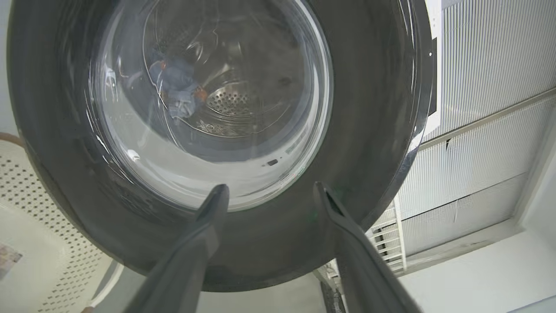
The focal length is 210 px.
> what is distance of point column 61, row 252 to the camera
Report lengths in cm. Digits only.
40
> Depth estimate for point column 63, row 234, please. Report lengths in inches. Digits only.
16
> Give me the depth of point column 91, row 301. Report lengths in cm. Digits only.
34
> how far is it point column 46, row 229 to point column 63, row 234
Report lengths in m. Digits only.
0.03
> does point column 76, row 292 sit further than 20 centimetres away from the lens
yep
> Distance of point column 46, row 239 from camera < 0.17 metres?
nope
